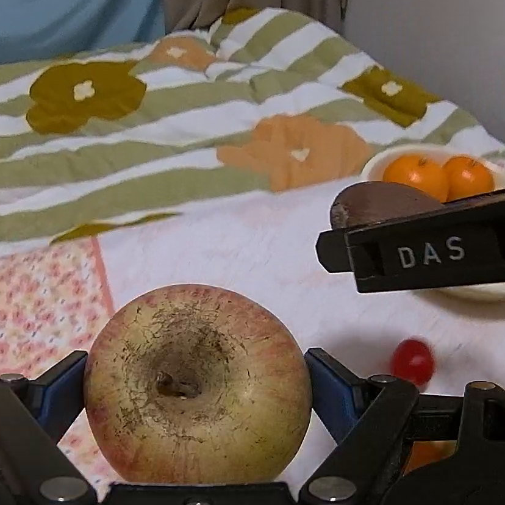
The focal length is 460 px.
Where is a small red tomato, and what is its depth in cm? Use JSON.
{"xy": [413, 363], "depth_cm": 25.7}
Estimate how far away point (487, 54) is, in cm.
91.3
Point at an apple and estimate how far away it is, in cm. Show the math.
Location: (197, 385)
Edges: (83, 384), (310, 384)
Span in pixels = 310 − 83 = 227 px
True span ≈ 6.4 cm
Depth = focal length × true span ÷ span in pixels = 460 × 6.4 ÷ 227 = 13.0 cm
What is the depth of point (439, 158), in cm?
41.3
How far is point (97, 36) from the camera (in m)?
1.356
